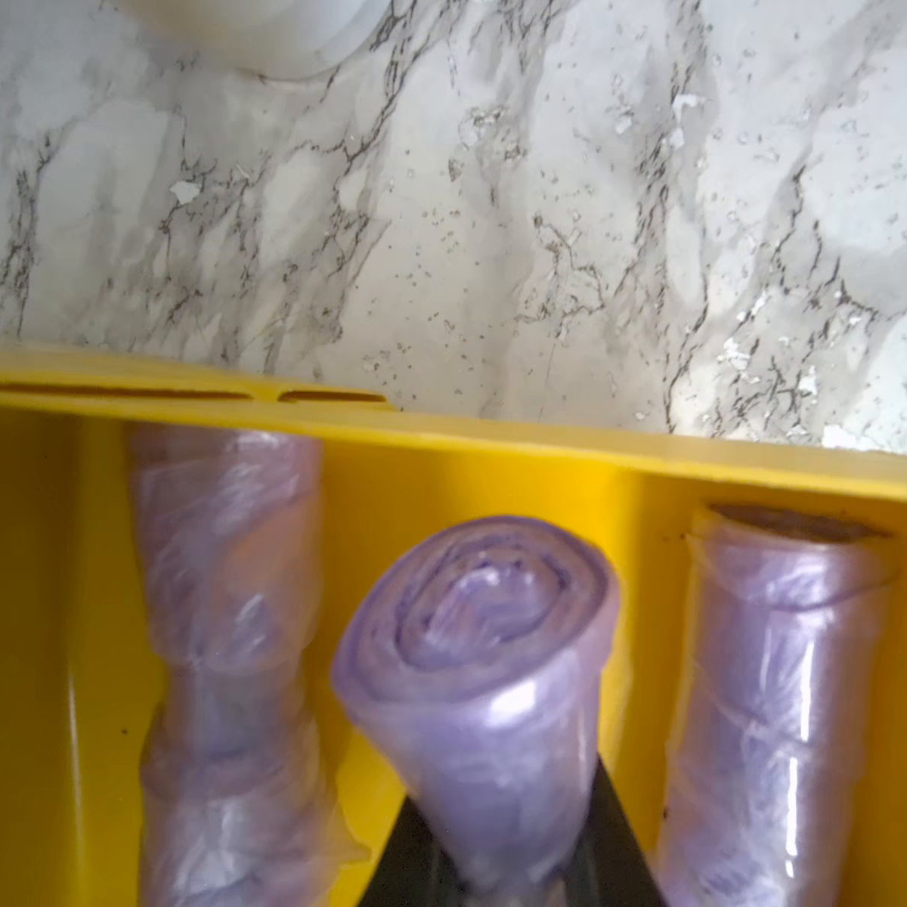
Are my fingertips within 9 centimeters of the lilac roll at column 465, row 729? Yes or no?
Yes.
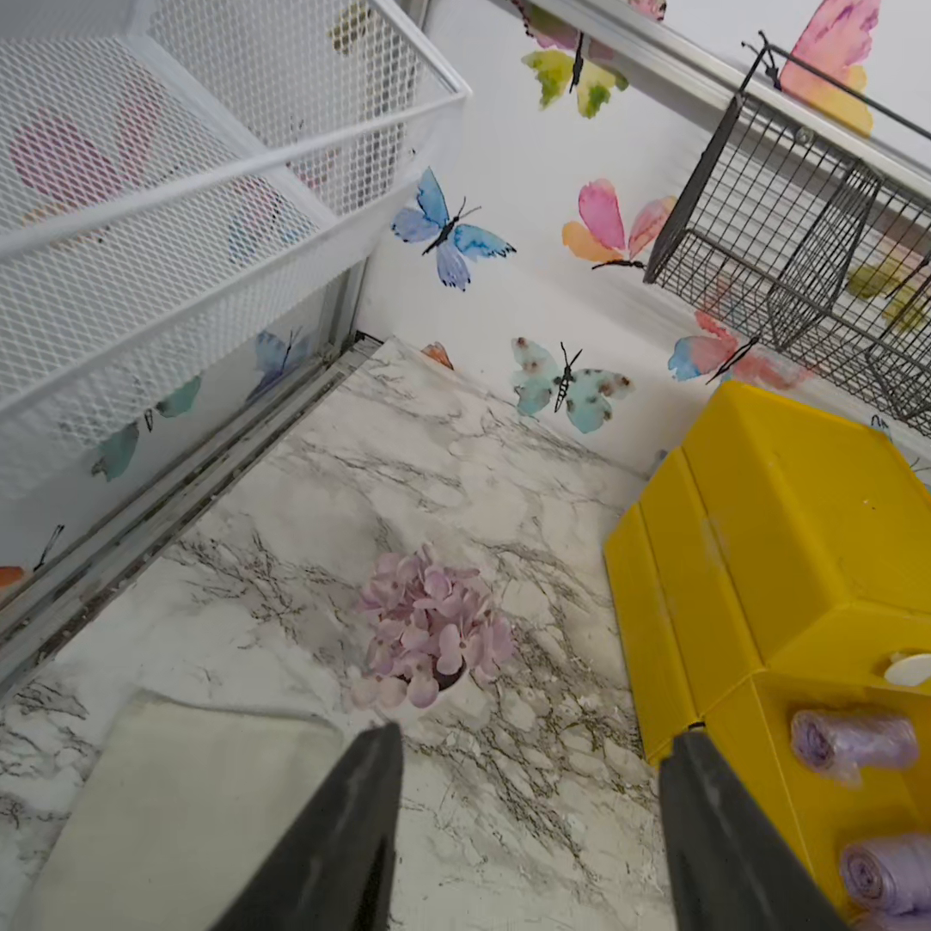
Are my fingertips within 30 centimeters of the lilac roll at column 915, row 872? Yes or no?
No.
